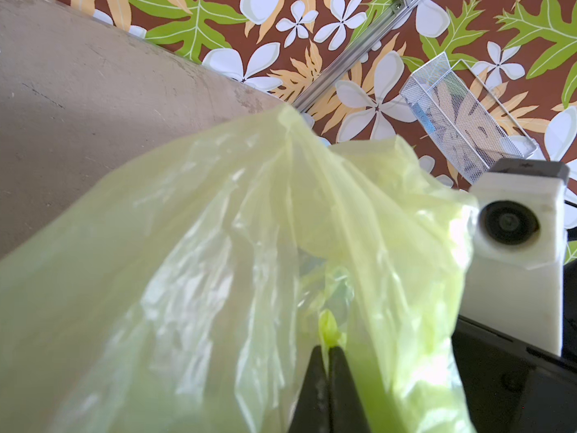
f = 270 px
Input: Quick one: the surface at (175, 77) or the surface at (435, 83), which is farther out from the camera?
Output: surface at (435, 83)
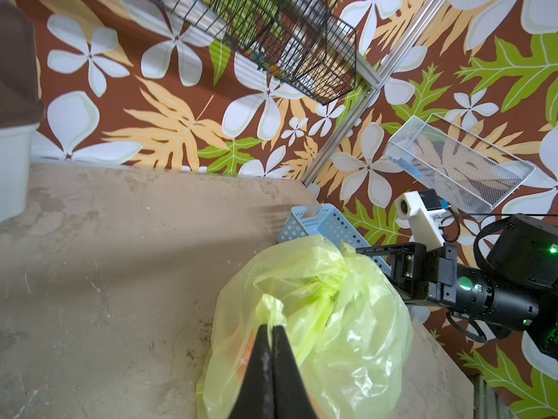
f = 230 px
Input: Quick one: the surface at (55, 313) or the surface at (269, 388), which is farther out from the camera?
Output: surface at (55, 313)
